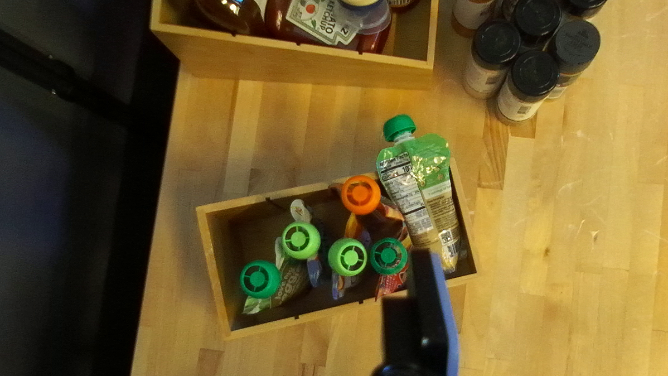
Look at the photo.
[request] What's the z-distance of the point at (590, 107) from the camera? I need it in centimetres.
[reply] Maybe 64.0cm.
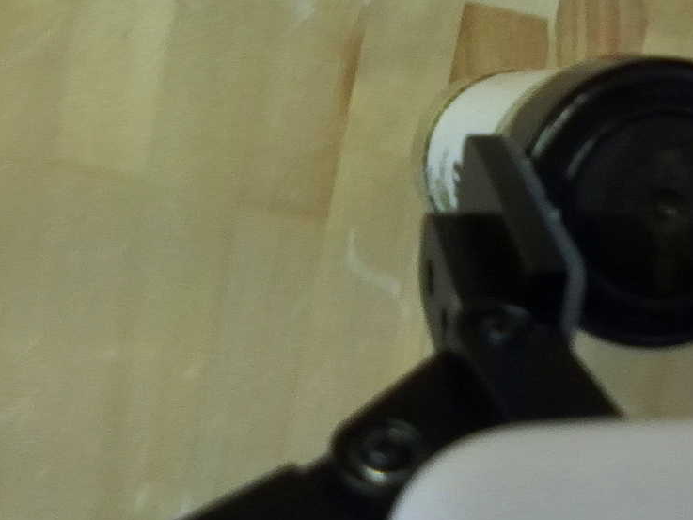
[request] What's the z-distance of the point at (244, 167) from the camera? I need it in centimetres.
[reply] Maybe 29.5cm.
